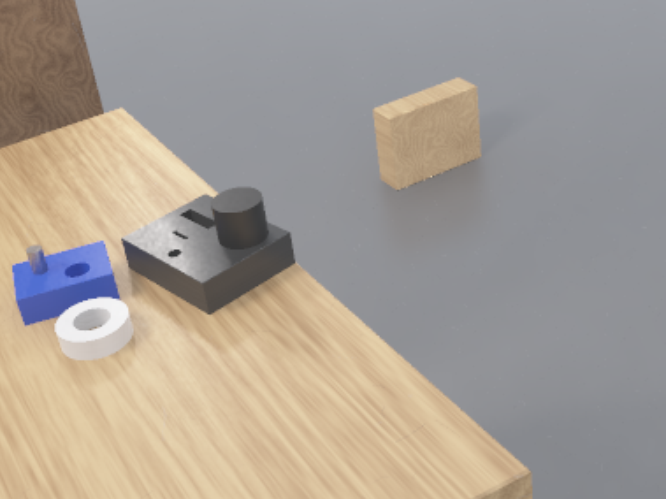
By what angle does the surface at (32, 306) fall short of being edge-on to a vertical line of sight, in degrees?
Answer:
About 1 degree
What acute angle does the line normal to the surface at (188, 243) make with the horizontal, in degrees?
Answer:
About 87 degrees
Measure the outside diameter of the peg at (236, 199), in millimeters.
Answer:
About 45 mm
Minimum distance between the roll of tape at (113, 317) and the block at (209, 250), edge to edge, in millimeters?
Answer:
About 49 mm
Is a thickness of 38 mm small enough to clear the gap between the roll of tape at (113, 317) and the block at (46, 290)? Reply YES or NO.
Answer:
NO
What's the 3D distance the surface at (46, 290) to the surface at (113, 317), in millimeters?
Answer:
About 75 mm
